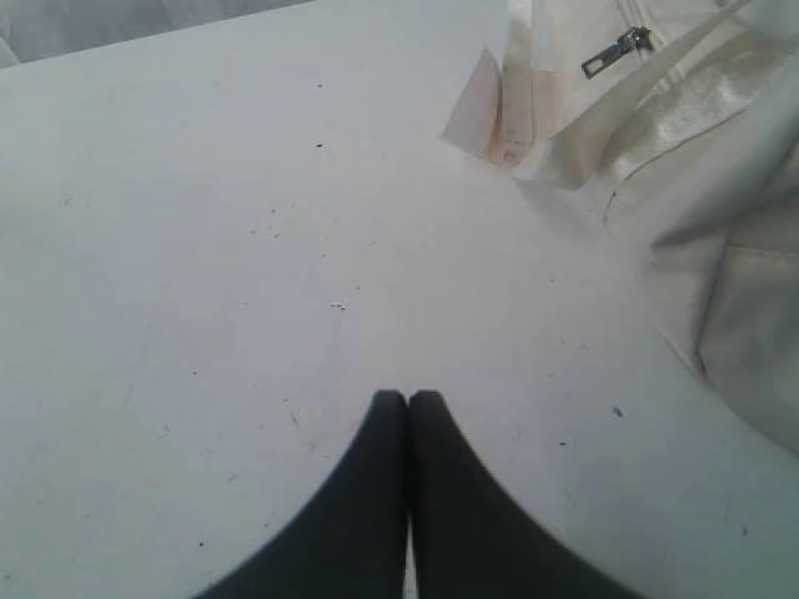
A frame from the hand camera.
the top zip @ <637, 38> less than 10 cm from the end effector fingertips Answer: No.
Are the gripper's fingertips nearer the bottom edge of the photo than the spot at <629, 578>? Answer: No.
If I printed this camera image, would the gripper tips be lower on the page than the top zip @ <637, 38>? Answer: Yes.
